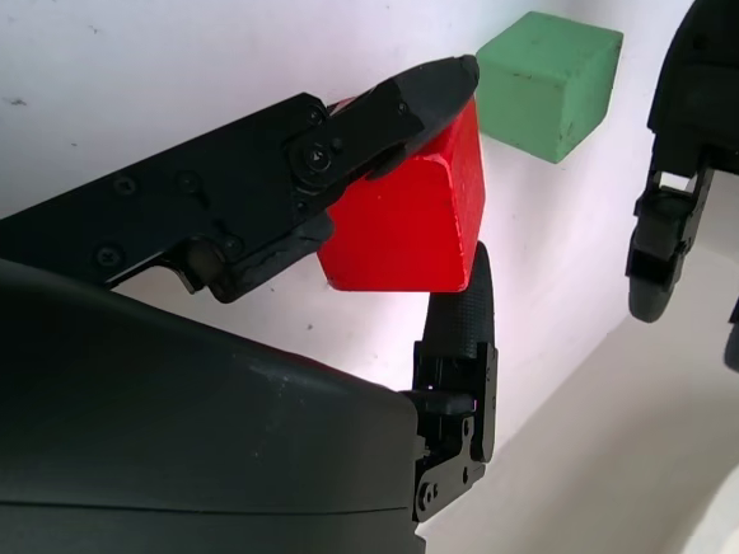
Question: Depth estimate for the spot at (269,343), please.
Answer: 22.8 centimeters.

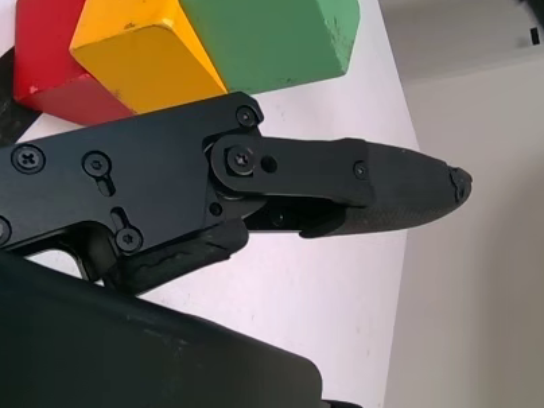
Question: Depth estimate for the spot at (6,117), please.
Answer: 23.3 centimeters.

